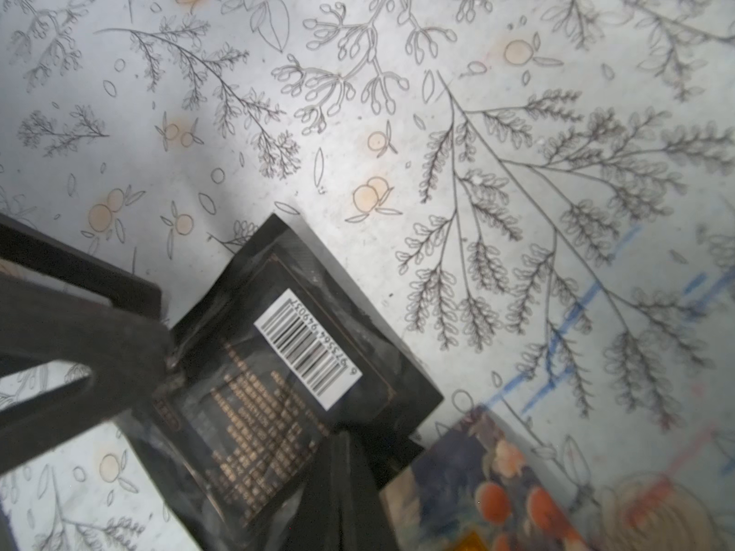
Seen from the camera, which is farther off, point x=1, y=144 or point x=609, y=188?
Point x=1, y=144 is more distant.

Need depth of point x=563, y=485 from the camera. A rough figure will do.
Close to 9 cm.

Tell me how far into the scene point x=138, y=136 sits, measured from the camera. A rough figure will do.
13 cm or so.

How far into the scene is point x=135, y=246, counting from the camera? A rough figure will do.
12 cm, roughly.

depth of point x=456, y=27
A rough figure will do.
Looks like 12 cm.

